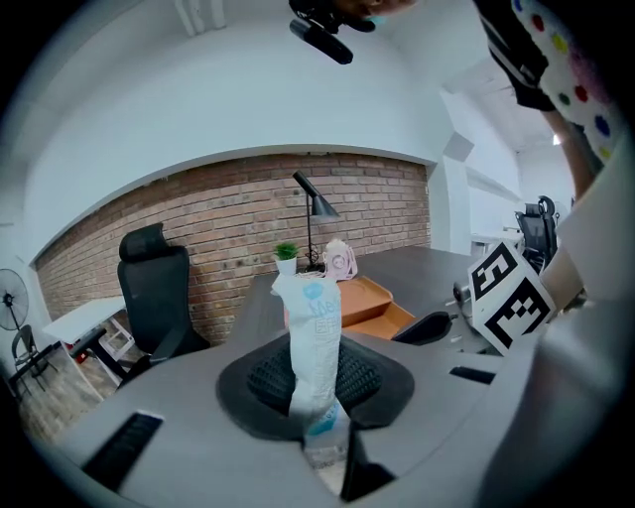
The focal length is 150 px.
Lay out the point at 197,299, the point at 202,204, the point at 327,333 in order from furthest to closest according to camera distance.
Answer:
the point at 197,299 > the point at 202,204 > the point at 327,333

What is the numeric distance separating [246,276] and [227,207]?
0.418 meters

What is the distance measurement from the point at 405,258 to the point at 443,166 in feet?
2.955

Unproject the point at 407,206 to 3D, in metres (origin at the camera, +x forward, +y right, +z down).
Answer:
(1.068, 0.722, -0.375)

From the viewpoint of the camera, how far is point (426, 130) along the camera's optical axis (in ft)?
2.845

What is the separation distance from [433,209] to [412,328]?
1376mm

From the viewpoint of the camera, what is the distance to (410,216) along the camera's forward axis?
1090 mm

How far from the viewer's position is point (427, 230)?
1.164 m

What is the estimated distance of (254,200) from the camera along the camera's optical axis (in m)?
0.798

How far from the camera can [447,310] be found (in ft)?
0.508

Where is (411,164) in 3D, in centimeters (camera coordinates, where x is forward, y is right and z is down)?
(102.5, 78.7, -75.0)

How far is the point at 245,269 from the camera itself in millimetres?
844

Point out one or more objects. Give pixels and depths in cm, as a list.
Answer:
- open orange box (365, 299): 34.0 cm

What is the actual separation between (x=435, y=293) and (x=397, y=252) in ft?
1.930

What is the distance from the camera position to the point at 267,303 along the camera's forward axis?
1.700 ft

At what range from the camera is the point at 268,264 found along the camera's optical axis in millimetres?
874

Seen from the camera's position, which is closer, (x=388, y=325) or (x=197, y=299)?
(x=388, y=325)

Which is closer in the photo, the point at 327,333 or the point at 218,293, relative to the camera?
the point at 327,333
